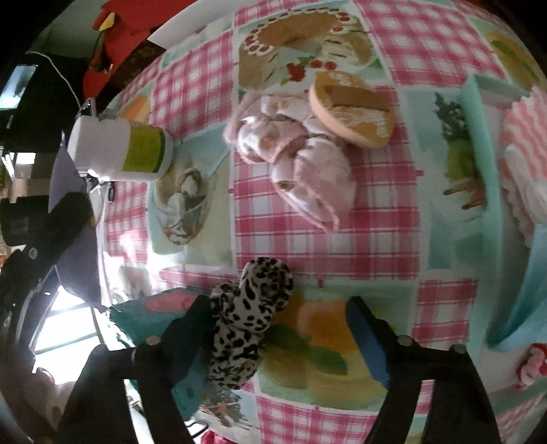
Relative to the camera, the spot at (144, 334) sits at a depth of 8.9 cm.
The straight-line distance between the spot at (142, 313) and the spot at (280, 109) is 15.0 cm.
Of the spot at (280, 109) and the spot at (204, 245), the camera is farther from the spot at (204, 245).
In this image, the depth of the spot at (324, 200) is roughly 9.5 cm.
From the look of it, the spot at (142, 313) is 10.9 cm from the camera.
